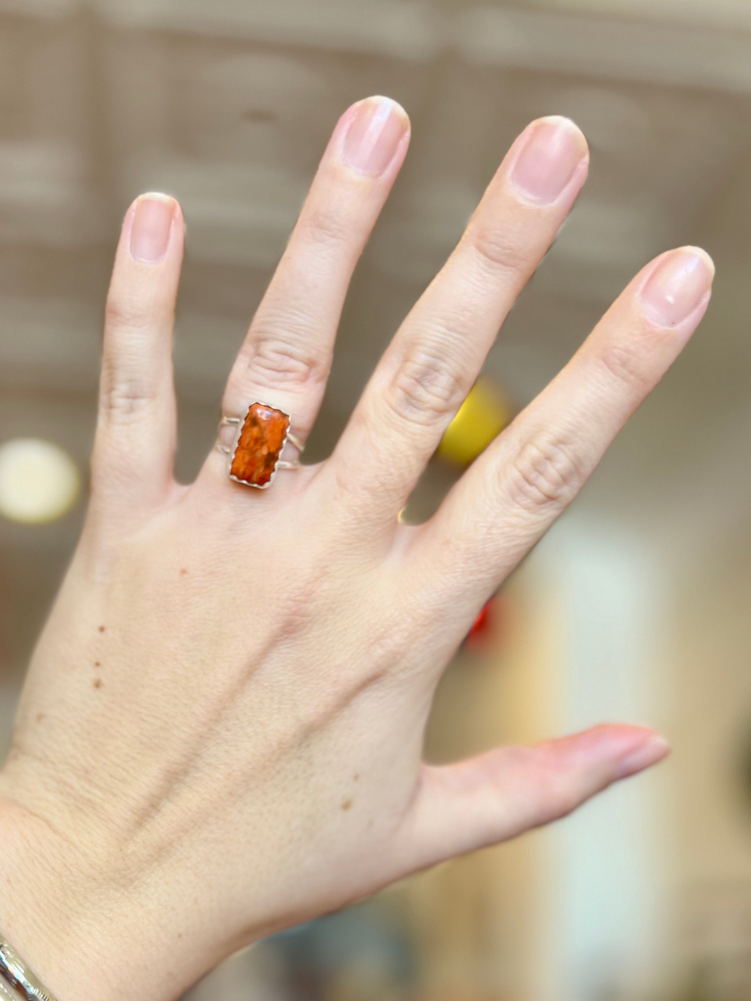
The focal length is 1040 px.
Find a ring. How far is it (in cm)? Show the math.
Pixel: (258, 446)
Endpoints: (246, 486), (271, 406)
Size in the image = sqrt((271 - 246)**2 + (486 - 406)**2) = 84 px
Real size ~ 1.5 cm
Depth = focal length * real size / size in the image = 1040 * 1.5 / 84 = 18.6 cm
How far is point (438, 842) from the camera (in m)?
0.202
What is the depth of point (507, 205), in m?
0.180
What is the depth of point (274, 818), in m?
0.188
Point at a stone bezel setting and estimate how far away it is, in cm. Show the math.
Pixel: (237, 446)
Endpoints: (247, 486), (267, 403)
Size in the image = sqrt((267 - 247)**2 + (486 - 403)**2) = 85 px
Real size ~ 1.5 cm
Depth = focal length * real size / size in the image = 1040 * 1.5 / 85 = 18.4 cm
